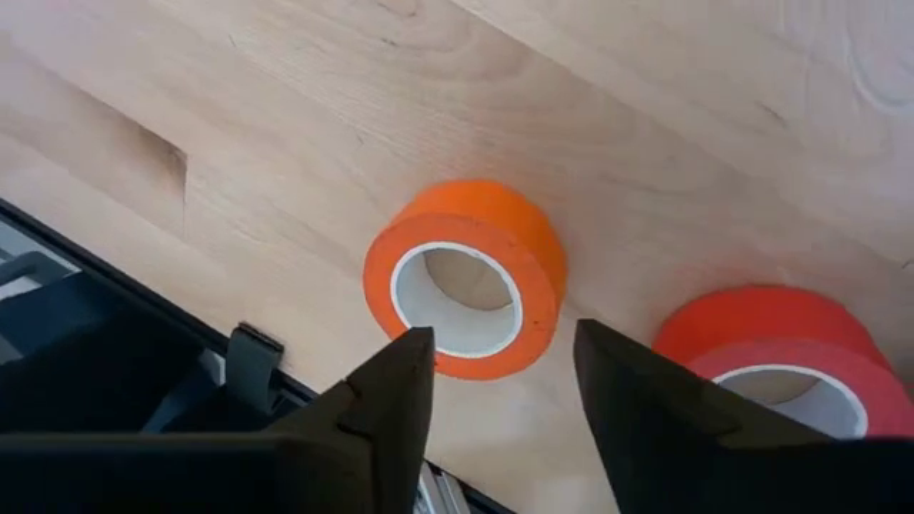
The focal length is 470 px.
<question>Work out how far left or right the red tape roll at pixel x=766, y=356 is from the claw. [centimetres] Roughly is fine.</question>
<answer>7 cm right or so.</answer>
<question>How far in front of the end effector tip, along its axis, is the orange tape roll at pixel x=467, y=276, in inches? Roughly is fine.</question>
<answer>2 in along the approach axis.</answer>
